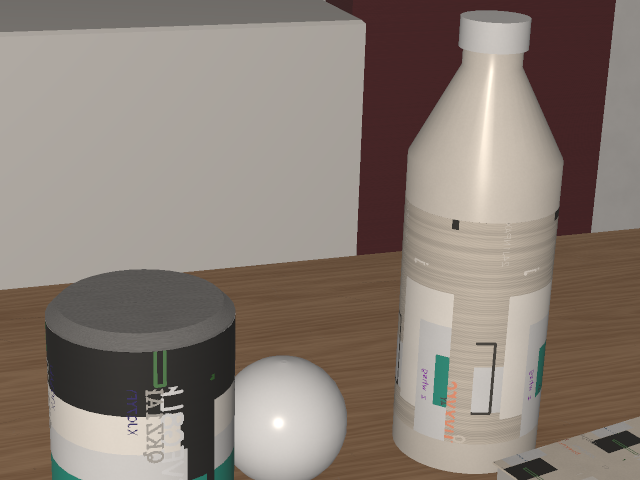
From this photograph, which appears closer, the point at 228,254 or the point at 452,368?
the point at 452,368

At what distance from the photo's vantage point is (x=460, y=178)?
545 millimetres

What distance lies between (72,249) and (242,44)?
0.945 feet

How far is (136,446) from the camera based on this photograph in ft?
1.434

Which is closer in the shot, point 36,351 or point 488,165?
point 488,165

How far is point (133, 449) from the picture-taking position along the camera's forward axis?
0.437 metres

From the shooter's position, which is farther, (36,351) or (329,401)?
(36,351)

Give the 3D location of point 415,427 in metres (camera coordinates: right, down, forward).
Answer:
(0.044, 0.086, 0.594)

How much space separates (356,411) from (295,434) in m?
0.103

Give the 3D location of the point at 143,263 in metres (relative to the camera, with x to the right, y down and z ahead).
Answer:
(-0.196, 0.026, 1.445)

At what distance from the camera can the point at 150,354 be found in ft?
1.398

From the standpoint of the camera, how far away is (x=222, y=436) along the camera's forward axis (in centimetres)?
45.7

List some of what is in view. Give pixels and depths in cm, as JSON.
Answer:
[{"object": "bottle", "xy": [477, 259], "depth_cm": 55.4}]

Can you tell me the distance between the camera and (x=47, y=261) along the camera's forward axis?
1.407 m

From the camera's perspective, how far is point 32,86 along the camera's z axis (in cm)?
133.9

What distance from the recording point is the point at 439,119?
0.557 m

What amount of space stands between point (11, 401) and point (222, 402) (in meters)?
0.225

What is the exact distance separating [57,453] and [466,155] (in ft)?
0.685
